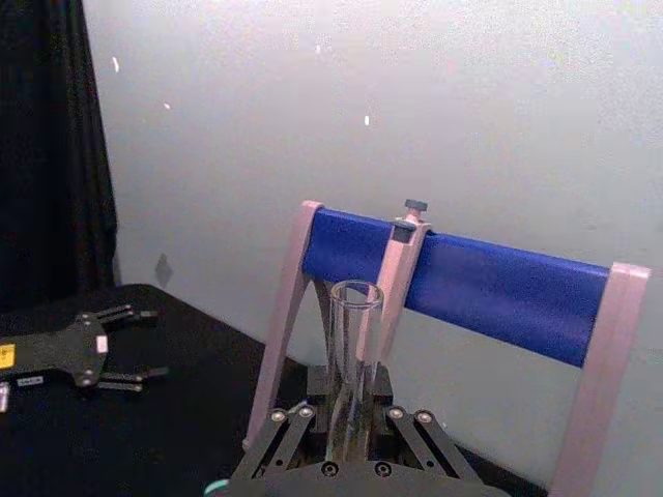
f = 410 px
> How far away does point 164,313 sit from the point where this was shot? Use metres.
0.759 metres
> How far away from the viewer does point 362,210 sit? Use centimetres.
51.2 centimetres
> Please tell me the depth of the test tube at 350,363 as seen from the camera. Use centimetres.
13.3 centimetres
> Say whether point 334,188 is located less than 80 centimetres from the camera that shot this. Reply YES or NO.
YES
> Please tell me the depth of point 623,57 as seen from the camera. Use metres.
0.325 metres
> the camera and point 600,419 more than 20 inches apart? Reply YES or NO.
NO
